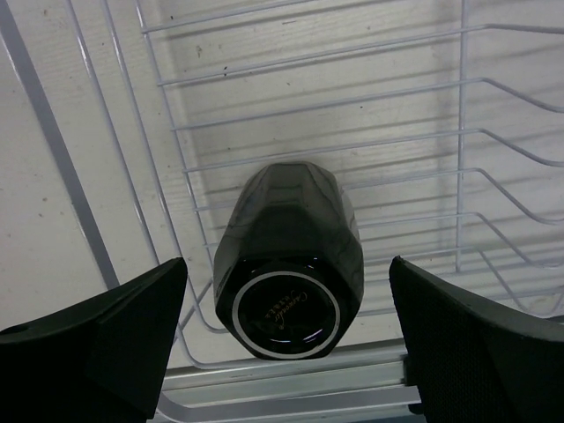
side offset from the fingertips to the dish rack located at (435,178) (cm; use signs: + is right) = 11.3
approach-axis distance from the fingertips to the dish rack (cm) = 10.9
